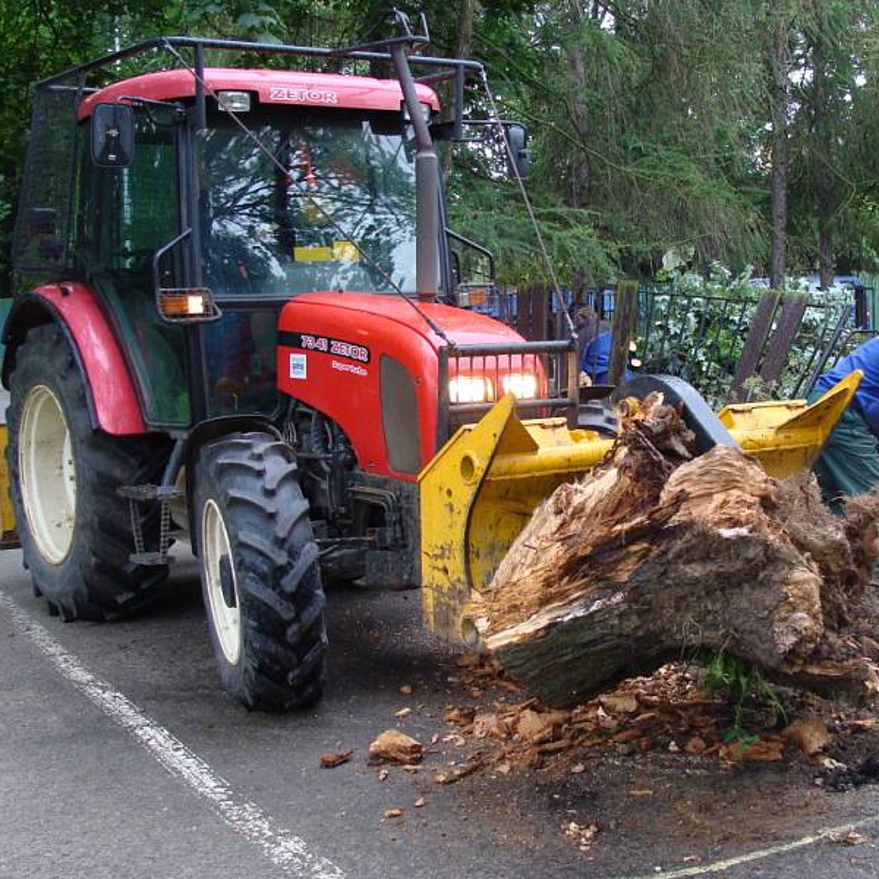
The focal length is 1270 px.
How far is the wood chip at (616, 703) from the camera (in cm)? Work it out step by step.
Edge pixels: (601, 706), (638, 700)
Physical size ≈ 16.1 cm
Size in pixels = √((638 - 601)² + (706 - 700)²) = 37 px
Depth = focal length × physical size / size in pixels = 1270 × 16.1 / 37 = 552.6 cm
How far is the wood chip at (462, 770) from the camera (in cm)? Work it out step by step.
Edge pixels: (436, 782), (489, 759)
Physical size ≈ 22.5 cm
Size in pixels = √((489 - 436)² + (782 - 759)²) = 58 px
Depth = focal length × physical size / size in pixels = 1270 × 22.5 / 58 = 492.7 cm
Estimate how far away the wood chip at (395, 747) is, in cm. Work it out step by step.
Edge pixels: (369, 745), (424, 750)
Physical size ≈ 22.5 cm
Size in pixels = √((424 - 369)² + (750 - 745)²) = 55 px
Depth = focal length × physical size / size in pixels = 1270 × 22.5 / 55 = 519.5 cm
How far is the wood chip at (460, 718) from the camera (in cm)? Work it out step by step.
Edge pixels: (444, 717), (475, 717)
Physical size ≈ 13.8 cm
Size in pixels = 475 - 444 = 31 px
Depth = focal length × physical size / size in pixels = 1270 × 13.8 / 31 = 565.4 cm
